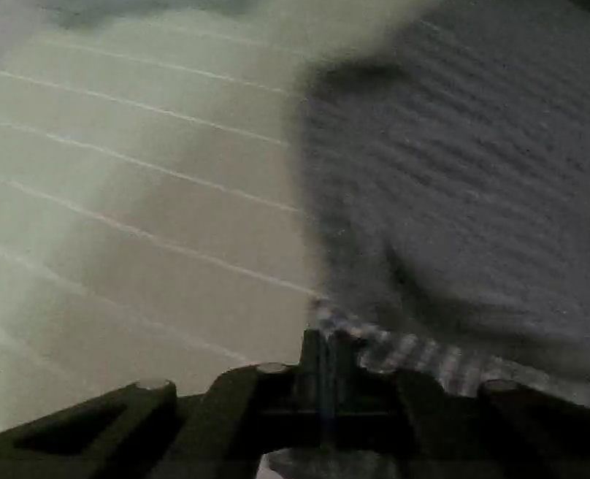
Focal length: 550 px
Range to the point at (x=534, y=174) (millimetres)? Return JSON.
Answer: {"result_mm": 322}
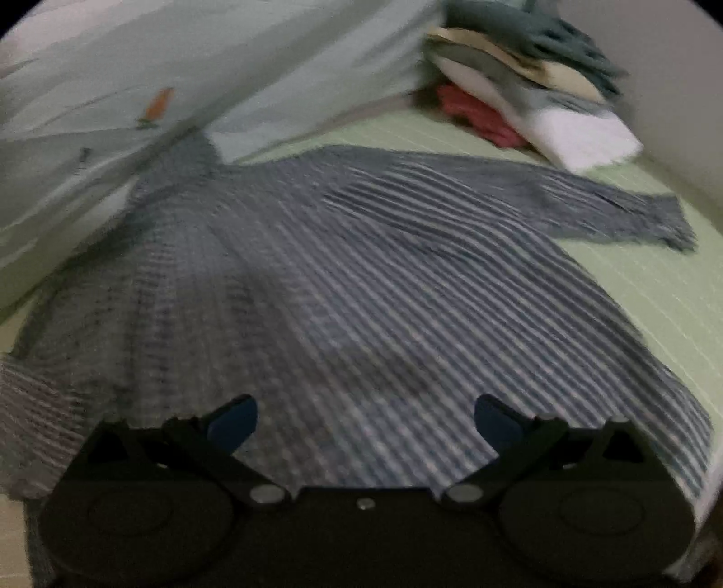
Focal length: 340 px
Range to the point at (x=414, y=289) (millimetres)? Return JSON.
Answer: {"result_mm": 259}
